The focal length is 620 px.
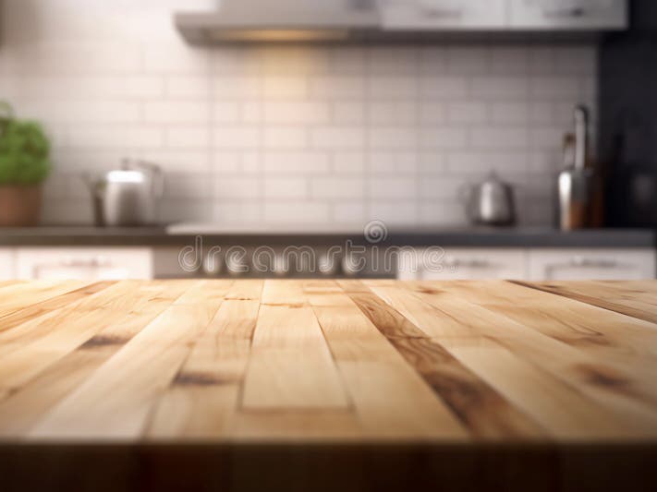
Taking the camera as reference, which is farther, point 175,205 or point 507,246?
point 175,205

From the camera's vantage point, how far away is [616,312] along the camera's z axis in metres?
0.67

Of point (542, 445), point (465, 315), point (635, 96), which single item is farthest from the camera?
point (635, 96)

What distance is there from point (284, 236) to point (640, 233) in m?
1.22

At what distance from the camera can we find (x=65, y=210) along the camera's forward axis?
2.67 m

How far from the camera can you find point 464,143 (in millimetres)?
2700

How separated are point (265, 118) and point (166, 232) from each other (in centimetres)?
85

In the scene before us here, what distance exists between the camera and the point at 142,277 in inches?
80.4

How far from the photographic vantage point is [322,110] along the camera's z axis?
2.68m

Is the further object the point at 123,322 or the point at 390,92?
the point at 390,92

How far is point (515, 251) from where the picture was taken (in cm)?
209

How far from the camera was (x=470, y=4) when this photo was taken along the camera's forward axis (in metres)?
2.36

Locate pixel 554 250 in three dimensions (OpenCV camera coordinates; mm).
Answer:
(764, 16, 2092)

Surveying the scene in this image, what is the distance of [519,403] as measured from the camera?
1.13 feet

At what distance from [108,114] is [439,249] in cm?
157

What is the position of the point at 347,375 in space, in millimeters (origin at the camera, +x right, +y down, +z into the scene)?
(13, 86, 407)

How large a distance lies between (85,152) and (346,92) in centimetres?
117

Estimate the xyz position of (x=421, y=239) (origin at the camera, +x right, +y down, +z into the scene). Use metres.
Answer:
(0.31, -0.02, 2.05)

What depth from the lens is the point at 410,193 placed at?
2698 millimetres

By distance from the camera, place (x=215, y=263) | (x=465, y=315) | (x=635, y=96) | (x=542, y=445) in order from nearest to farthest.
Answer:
(x=542, y=445) → (x=465, y=315) → (x=215, y=263) → (x=635, y=96)

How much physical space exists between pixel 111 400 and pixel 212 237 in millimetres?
1703

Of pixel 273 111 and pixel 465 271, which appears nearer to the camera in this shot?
pixel 465 271

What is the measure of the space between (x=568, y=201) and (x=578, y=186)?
0.23 feet
